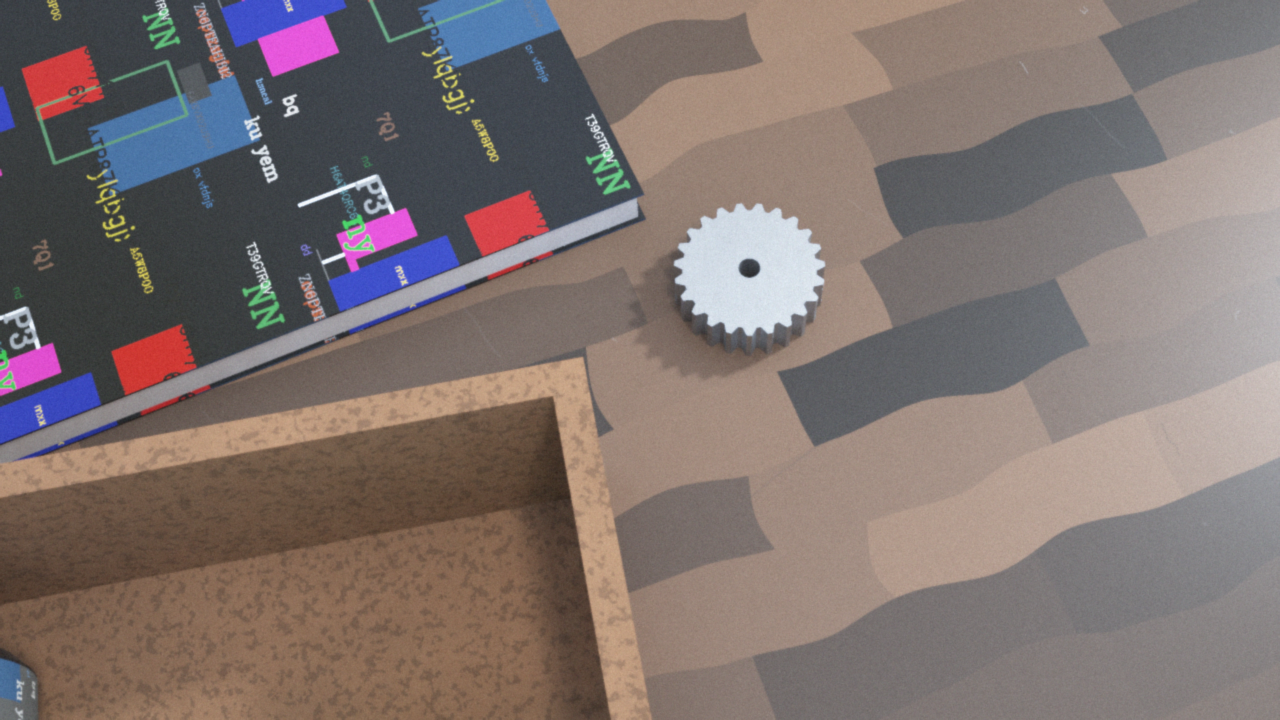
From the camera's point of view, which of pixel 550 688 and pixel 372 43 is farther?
pixel 372 43

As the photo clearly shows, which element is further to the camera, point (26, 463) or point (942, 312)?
point (942, 312)

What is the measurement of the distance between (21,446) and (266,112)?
0.129 meters

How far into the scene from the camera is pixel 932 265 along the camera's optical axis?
1.641 feet

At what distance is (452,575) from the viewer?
459mm

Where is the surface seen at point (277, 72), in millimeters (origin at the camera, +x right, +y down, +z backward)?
(-118, -94, -521)

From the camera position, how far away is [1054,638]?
448mm

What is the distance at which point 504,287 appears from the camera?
0.502 meters

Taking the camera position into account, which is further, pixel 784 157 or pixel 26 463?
pixel 784 157

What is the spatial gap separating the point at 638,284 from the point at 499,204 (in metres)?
0.050

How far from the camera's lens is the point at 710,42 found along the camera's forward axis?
540mm

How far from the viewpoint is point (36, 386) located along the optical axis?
0.475 metres

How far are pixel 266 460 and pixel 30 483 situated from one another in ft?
0.189

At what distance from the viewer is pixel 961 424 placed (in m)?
0.476

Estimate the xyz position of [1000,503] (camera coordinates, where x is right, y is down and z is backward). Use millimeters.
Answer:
(105, 42, -465)

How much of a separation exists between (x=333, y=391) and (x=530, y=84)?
11.8 centimetres

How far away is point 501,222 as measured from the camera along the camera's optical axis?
49.4 cm
